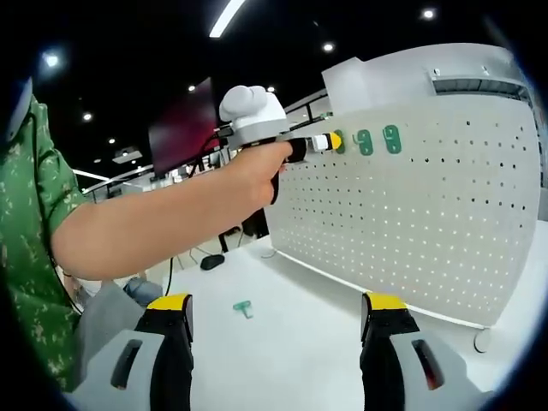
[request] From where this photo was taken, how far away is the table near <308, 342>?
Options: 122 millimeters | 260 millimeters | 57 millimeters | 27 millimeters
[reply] 260 millimeters
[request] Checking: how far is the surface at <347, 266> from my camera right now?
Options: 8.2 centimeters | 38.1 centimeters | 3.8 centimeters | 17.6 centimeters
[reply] 38.1 centimeters
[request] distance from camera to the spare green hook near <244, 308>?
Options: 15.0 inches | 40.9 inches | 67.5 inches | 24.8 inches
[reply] 15.0 inches
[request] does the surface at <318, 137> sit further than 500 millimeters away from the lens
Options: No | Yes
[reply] No
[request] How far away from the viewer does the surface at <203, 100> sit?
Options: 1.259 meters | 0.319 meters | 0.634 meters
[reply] 0.634 meters
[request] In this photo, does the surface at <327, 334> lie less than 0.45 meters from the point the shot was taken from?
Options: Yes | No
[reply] Yes
